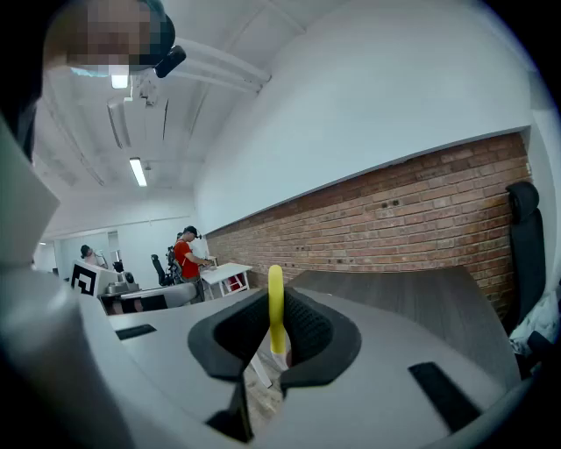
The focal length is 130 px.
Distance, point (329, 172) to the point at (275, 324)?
The distance separating point (329, 172) and the point at (275, 324) is roughly 899 mm.
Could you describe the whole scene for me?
A wide fisheye view shows a bright indoor workspace with white walls, ceiling lights and a long section of red brick. A dark gripper is in the foreground with an upright yellow object in front of it, above a pale surface. In the background, a person in a red top and dark cap stands by a white table.
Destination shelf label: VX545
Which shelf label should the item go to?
The item should go to the shelf labelled VX545.
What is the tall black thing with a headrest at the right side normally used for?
Sitting on
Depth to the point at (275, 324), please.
The distance from the camera to the point at (275, 324) is 94 mm.
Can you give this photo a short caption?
Gripper and yellow object in a brick-walled workspace
